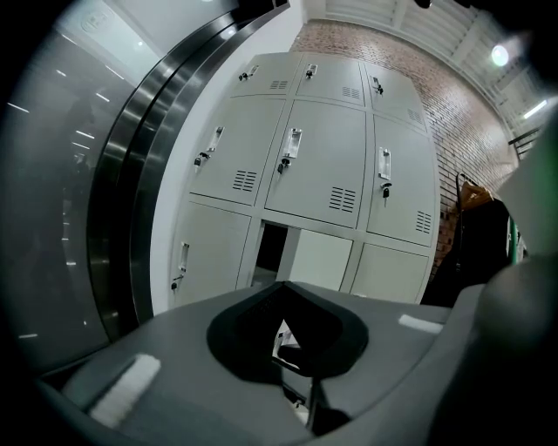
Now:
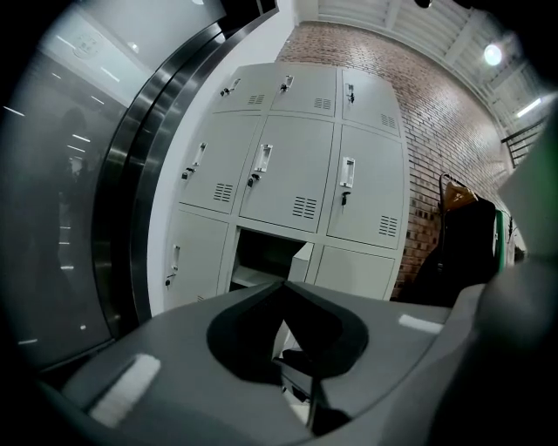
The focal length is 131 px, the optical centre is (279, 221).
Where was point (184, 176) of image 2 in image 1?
[197, 162]
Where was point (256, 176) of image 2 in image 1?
[287, 161]
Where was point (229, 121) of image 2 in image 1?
[250, 105]
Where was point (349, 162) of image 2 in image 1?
[385, 153]
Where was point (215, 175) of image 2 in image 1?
[235, 162]
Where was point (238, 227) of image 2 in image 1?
[263, 221]
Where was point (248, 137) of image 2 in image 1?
[274, 121]
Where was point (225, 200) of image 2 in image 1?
[247, 190]
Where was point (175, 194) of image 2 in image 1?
[185, 185]
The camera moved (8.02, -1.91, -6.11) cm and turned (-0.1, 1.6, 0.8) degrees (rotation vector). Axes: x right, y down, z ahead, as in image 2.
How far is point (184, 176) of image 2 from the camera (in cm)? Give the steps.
Same point in image 1: (197, 162)
Lens distortion: too large to triangulate
Depth by eye ≈ 42.4 cm
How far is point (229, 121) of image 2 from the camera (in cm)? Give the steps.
Same point in image 1: (250, 105)
Lens distortion: too large to triangulate
Depth by eye ≈ 44.9 cm
